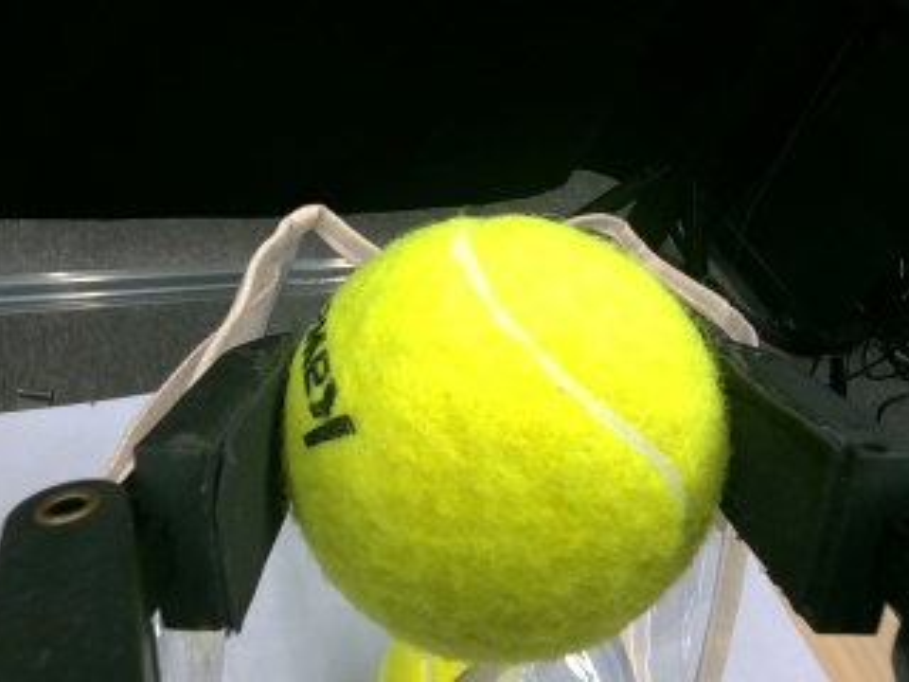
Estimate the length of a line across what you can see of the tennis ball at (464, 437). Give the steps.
Actual size ≈ 5.9 cm
Edge pixels: (285, 437), (725, 437)
Apparent size = 725 - 285 = 440 px
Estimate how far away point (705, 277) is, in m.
1.406
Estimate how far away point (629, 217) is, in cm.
149.6
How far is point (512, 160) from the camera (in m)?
1.389
